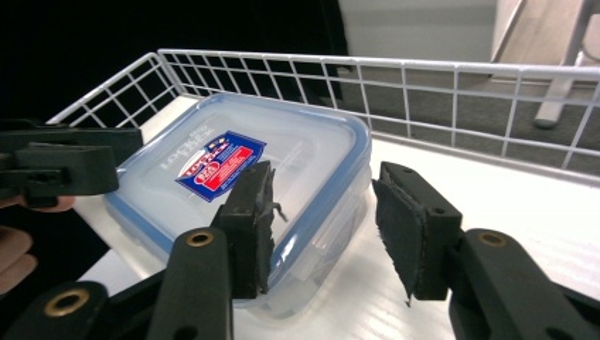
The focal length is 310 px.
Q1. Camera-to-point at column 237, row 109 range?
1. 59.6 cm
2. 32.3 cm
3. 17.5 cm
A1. 3

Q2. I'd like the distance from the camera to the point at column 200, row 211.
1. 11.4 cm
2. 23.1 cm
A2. 1

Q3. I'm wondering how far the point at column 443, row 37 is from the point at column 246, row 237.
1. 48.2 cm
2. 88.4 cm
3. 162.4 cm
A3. 3

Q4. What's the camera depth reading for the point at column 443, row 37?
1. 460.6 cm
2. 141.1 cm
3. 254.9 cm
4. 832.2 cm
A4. 2

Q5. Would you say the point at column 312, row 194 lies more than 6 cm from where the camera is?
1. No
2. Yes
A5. 2

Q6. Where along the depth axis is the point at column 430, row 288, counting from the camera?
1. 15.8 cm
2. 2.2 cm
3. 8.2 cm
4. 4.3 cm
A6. 3

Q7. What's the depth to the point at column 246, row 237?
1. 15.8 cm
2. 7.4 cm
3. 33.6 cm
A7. 2

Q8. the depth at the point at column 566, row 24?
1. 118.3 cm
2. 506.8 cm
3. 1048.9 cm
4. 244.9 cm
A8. 1

